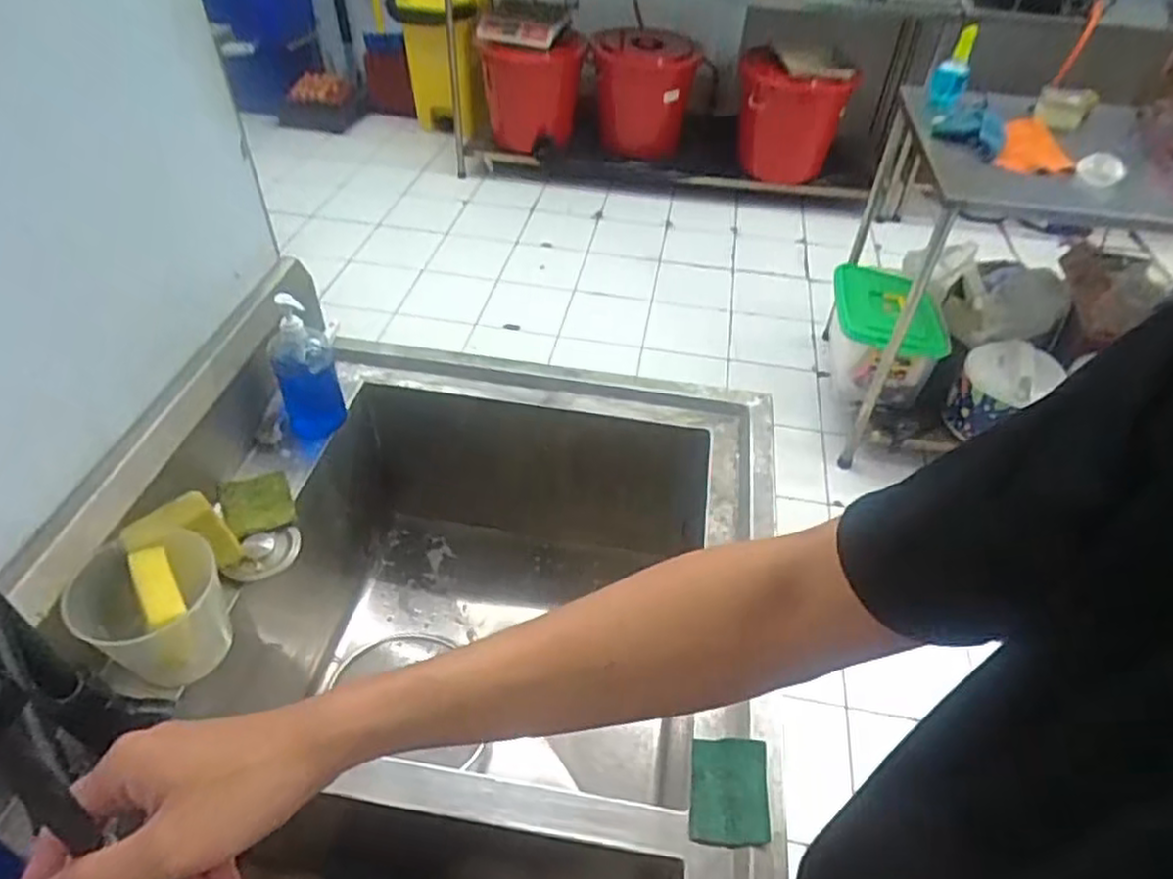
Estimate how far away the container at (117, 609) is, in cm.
69.0
